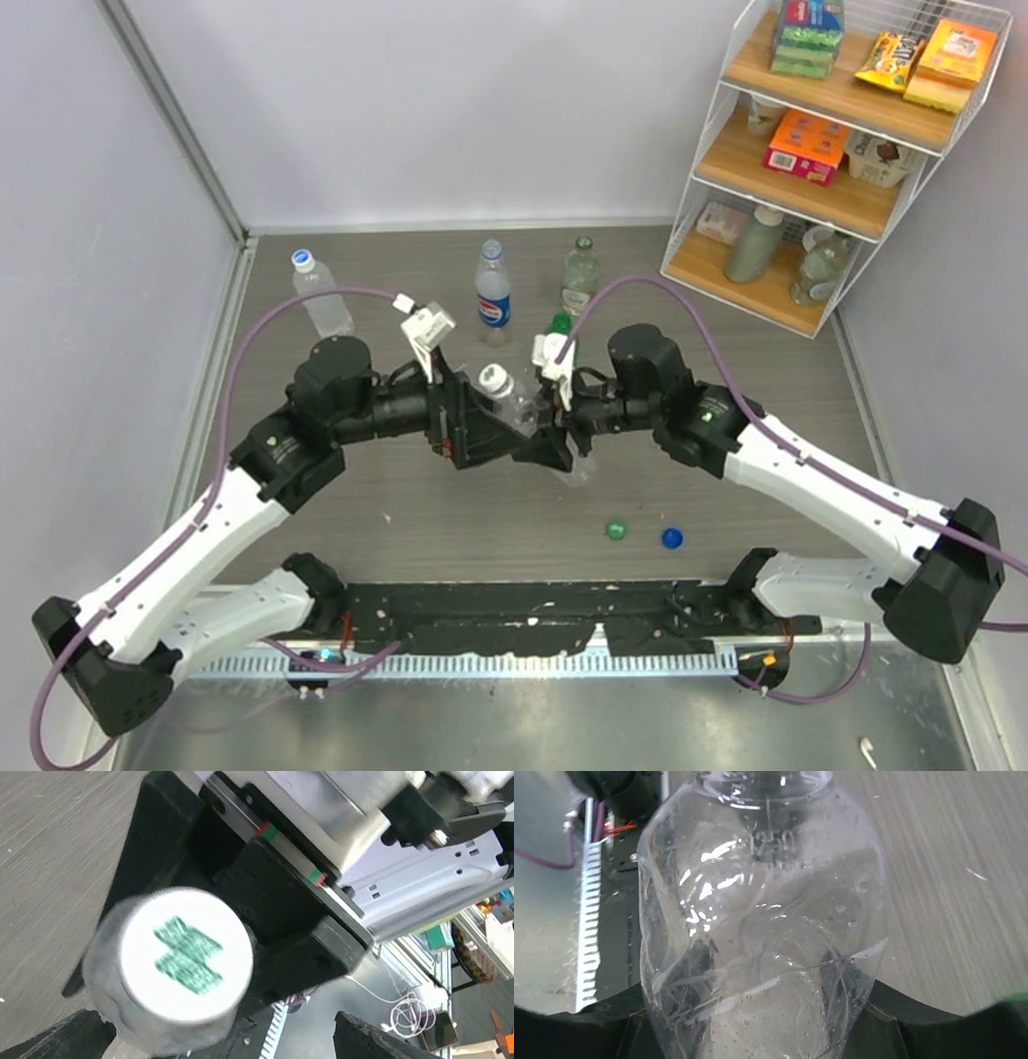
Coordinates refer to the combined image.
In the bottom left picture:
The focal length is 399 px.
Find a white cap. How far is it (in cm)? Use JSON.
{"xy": [187, 955], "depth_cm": 8.5}
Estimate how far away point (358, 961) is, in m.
0.145
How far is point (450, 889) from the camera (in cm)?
43.0
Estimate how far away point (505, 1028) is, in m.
3.260
